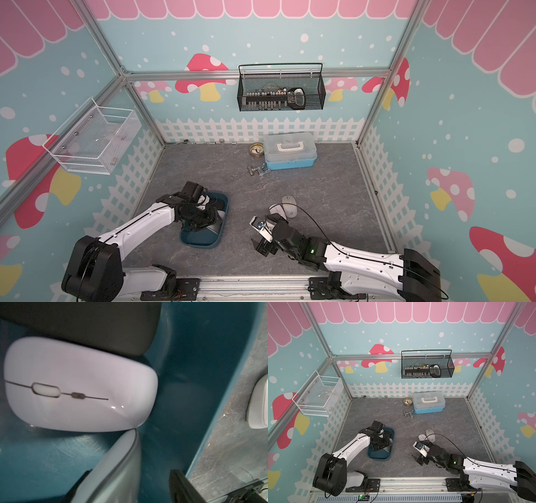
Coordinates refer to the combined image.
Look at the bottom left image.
[INFO] the white mouse at pixel (81,384) breadth (inches): 2.2
[INFO] distance the black mouse at pixel (85,322) to the white mouse at pixel (81,384) (inches): 1.3
